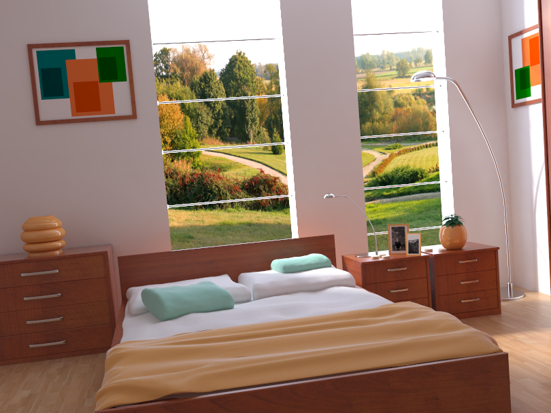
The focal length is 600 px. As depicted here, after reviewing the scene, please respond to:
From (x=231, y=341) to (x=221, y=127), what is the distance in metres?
4.03

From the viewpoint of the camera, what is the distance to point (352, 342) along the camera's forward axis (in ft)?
7.66

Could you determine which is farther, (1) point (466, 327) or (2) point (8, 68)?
(2) point (8, 68)

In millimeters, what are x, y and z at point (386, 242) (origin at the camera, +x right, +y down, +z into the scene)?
(1164, 385, 6396)

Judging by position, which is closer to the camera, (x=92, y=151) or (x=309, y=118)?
(x=92, y=151)

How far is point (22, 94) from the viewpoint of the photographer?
3855mm

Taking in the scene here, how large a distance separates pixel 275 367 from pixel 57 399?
1.35 m

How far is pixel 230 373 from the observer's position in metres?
2.06

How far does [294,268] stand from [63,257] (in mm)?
1382

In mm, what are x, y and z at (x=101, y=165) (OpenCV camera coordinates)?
(-1157, -273, 3971)

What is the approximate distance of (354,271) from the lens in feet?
12.3

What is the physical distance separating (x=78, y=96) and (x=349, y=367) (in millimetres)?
2723

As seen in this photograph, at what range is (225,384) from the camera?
6.56ft

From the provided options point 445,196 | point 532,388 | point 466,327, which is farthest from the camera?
point 445,196

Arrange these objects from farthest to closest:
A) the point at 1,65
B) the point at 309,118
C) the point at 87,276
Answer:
1. the point at 309,118
2. the point at 1,65
3. the point at 87,276

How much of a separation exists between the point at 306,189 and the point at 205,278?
1029 mm

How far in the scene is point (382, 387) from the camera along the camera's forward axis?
205 centimetres

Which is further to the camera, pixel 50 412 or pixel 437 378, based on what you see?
pixel 50 412

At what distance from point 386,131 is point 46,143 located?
11.8 ft

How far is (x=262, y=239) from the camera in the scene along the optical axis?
6.34 m

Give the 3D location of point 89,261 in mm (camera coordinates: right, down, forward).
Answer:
(-1119, 329, 3585)

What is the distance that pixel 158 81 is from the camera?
6.04 m

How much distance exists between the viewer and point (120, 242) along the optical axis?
401 cm
